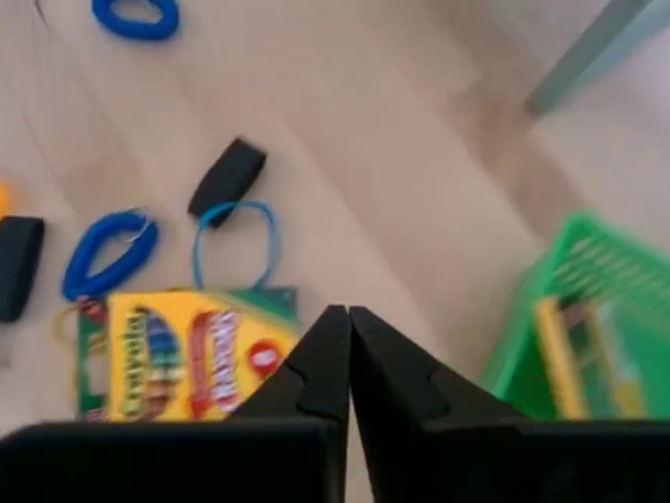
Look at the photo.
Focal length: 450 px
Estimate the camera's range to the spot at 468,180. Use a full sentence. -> The distance from the camera to the spot at 468,180 is 29.9 cm.
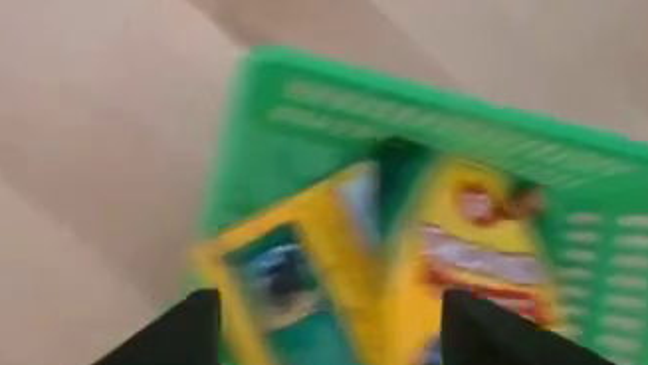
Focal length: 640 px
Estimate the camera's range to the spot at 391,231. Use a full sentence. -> The distance from the camera to the spot at 391,231 is 20.8 cm.
